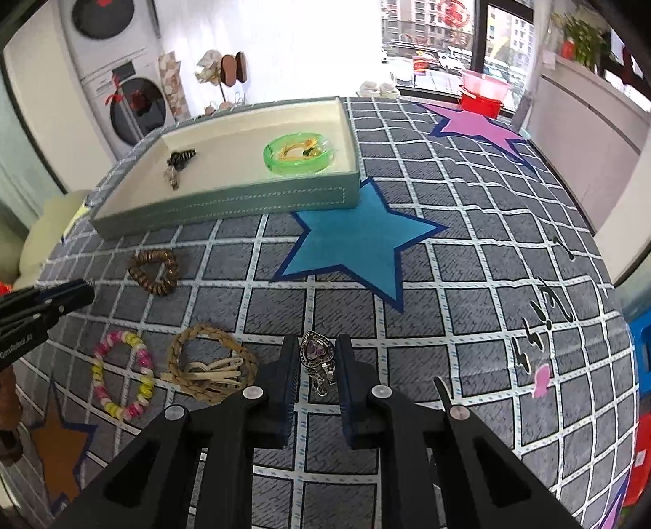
What's the camera depth reading for the spot at pixel (234,325)? (Unit: mm) Answer in JSON. Answer: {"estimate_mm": 155}
Is the spot at pixel (200,247) less than 300 millimetres out from the lens? Answer in JSON. Answer: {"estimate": true}
what depth is the spot at pixel (408,364) at
(Unit: mm) Answer in JSON. Answer: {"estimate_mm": 133}
I want to know how far the spot at pixel (531,291) is from the camera. (Unit: mm) Answer in JSON. Answer: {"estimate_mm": 150}
